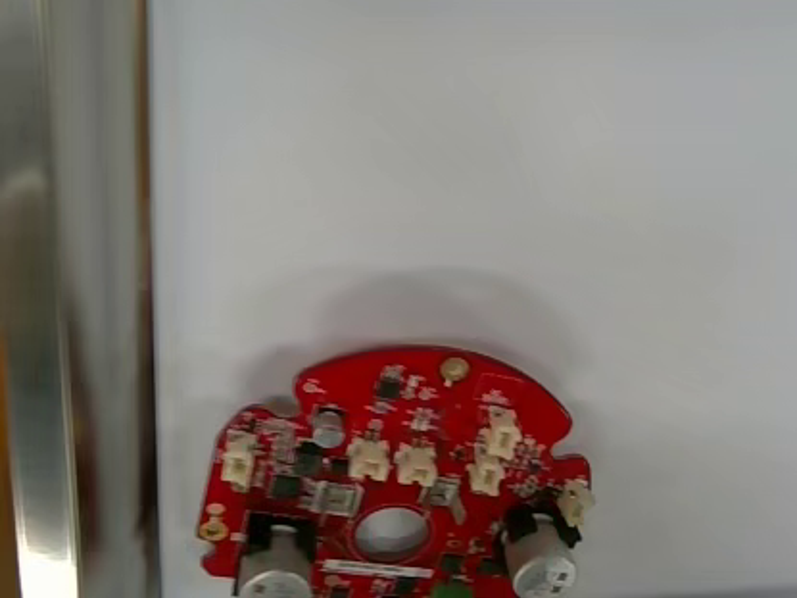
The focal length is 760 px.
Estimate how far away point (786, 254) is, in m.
0.191
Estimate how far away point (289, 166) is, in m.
0.158
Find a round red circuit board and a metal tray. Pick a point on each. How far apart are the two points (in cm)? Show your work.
Round red circuit board: at (396, 514), depth ≈ 18.3 cm
Metal tray: at (58, 283), depth ≈ 13.1 cm
Gap across the image ≈ 7.8 cm
Depth gap = 18.3 − 13.1 = 5.2 cm
Distance = √(gap across the image² + depth gap²) = √(7.8² + 5.2²) = 9.4 cm
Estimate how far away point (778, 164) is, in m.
0.182
